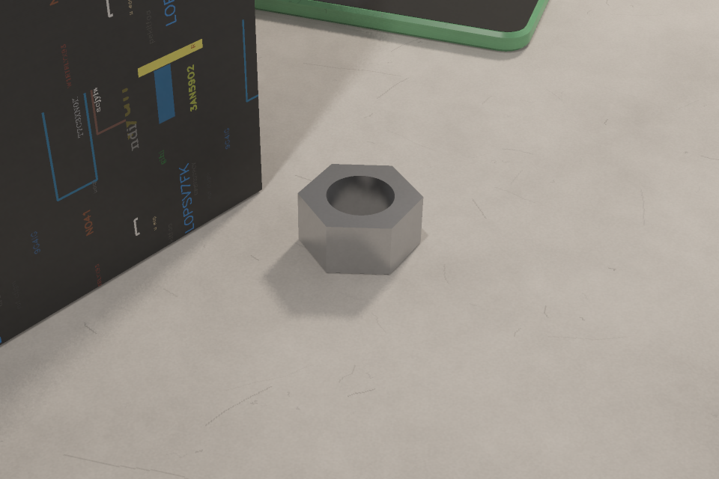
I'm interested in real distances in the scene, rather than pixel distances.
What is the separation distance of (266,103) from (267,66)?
27mm

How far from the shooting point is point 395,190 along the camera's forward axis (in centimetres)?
34.5

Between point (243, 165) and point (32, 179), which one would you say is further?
point (243, 165)

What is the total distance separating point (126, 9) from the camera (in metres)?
0.297

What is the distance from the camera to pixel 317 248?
34.1cm

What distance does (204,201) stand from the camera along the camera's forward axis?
35.2 centimetres

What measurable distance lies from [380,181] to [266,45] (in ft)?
0.406

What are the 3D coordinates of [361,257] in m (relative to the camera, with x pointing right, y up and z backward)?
(0.001, -0.005, -0.336)

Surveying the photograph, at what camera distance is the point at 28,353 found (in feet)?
1.021

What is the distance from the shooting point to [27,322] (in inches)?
12.47

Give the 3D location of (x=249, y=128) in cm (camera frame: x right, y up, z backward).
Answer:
(-3.4, 3.4, -35.4)

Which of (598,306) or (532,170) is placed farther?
(532,170)

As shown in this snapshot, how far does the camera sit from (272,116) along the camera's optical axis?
40.9 cm

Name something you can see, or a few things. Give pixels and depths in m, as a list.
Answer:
- nut [359, 234]: 0.331 m

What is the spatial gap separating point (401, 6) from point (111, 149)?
182 mm

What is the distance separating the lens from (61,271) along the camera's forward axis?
31.8 cm

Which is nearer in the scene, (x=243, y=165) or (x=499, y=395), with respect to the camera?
(x=499, y=395)

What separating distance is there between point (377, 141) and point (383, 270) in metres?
0.072
